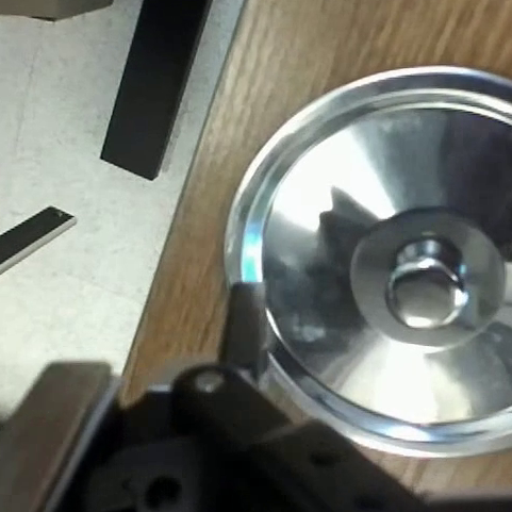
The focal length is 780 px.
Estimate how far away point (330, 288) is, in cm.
18.9
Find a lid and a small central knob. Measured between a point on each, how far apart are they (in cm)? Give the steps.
Lid: at (439, 229), depth: about 17.9 cm
Small central knob: at (425, 293), depth: about 17.9 cm
Gap across the image: about 1.5 cm
Depth gap = 17.9 - 17.9 = 0.0 cm
Total distance = sqrt(gap across the image^2 + depth gap^2) = sqrt(1.5^2 + 0.0^2) = 1.5 cm
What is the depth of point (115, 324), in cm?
112.0
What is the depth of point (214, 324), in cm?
20.4
